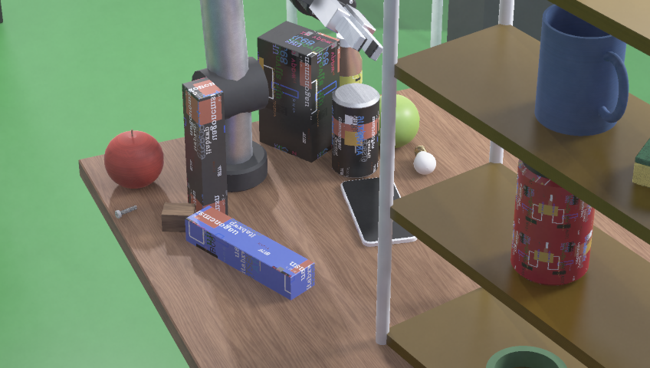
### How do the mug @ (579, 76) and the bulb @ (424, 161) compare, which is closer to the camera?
The mug.

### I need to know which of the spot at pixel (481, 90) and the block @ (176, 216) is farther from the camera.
The block @ (176, 216).

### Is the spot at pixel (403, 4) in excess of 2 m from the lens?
Yes.

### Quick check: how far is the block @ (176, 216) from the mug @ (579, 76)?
Roughly 0.73 m.

